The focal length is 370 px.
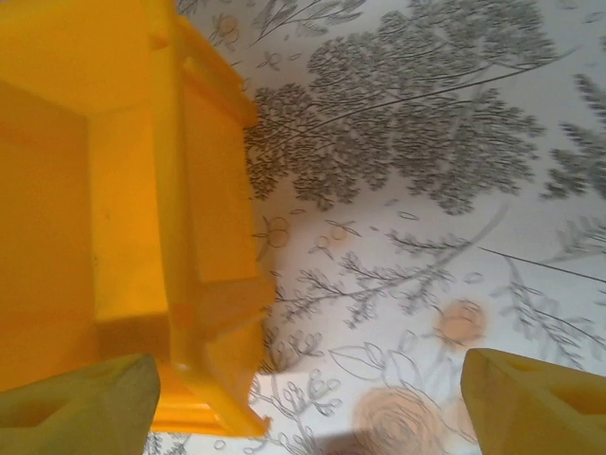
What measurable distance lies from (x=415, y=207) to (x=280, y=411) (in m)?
0.118

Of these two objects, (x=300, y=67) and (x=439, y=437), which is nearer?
(x=439, y=437)

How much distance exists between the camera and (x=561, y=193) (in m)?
0.153

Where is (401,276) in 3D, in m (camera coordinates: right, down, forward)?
(0.044, 0.022, 0.169)

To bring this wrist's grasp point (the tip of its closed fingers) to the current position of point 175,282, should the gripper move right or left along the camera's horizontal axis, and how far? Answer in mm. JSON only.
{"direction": "left", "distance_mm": 40}

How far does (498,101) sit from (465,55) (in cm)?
2.7

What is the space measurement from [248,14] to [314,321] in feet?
0.545

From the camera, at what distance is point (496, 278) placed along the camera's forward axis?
158 mm

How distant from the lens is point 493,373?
3.13 inches

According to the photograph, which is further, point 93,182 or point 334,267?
point 93,182

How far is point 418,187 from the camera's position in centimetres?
16.9

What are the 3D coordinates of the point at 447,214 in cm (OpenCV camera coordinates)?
(6.3, -0.6, 16.5)

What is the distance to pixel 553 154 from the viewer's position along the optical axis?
0.509ft

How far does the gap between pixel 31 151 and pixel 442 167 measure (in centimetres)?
20.2

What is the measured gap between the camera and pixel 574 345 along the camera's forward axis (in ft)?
0.487

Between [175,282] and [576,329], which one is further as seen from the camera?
[576,329]

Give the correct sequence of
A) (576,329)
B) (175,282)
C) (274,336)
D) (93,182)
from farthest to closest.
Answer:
(93,182)
(274,336)
(576,329)
(175,282)

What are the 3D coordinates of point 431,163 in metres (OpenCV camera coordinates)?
(0.057, -0.029, 0.169)

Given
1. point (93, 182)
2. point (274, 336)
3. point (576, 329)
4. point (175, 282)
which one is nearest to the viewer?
point (175, 282)

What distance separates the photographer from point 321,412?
0.571 feet

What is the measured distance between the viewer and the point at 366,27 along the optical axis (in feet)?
0.594

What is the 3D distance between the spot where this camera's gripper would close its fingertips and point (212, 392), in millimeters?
39

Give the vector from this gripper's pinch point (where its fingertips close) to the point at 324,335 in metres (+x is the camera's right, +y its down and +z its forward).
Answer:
(0.008, 0.016, 0.083)

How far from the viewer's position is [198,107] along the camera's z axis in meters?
0.143

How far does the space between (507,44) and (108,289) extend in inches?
9.29

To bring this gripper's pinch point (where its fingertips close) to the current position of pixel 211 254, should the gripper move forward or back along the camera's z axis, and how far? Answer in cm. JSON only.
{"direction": "forward", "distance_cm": 4.6}

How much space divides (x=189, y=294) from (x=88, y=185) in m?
0.146
